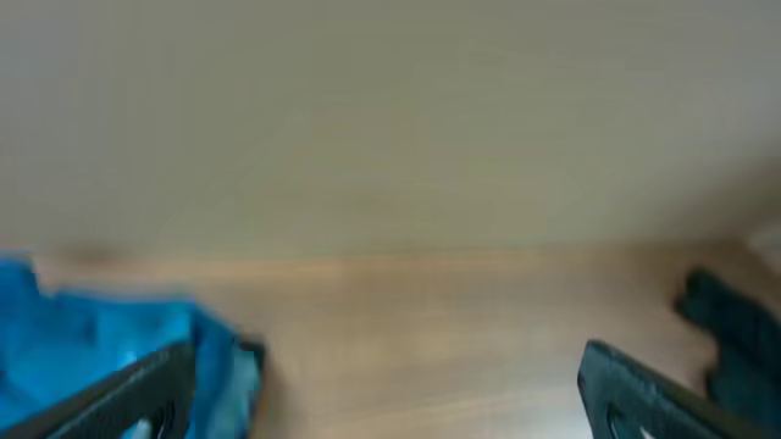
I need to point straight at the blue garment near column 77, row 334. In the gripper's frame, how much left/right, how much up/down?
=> left: 11.3 inches, then down: 7.0 inches
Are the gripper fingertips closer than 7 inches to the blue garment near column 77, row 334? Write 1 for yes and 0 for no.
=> 0
